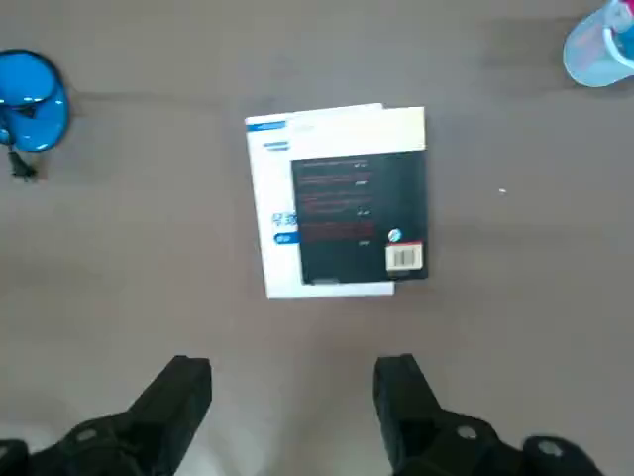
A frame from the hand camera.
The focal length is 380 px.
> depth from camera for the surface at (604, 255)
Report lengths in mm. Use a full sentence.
In this image, the depth of the surface at (604, 255) is roughly 492 mm.
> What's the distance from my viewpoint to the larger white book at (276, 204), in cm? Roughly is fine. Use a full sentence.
Relative to the camera, the larger white book at (276, 204) sits at a depth of 50 cm.
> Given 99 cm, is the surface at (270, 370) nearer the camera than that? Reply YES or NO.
YES
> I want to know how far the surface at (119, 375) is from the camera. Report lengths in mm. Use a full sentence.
The z-distance from the camera to the surface at (119, 375) is 645 mm.
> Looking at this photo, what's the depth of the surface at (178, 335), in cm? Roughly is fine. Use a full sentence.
In camera coordinates, the surface at (178, 335) has a depth of 61 cm.
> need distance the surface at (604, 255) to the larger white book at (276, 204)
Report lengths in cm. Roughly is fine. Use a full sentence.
The surface at (604, 255) and the larger white book at (276, 204) are 43 cm apart.
